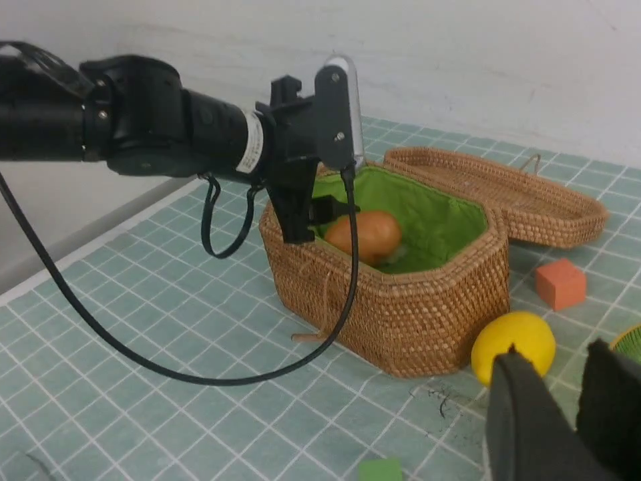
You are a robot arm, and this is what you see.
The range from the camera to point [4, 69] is 0.347 metres.
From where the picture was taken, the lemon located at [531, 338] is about 0.542 metres away.
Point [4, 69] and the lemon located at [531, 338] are 0.456 metres apart.
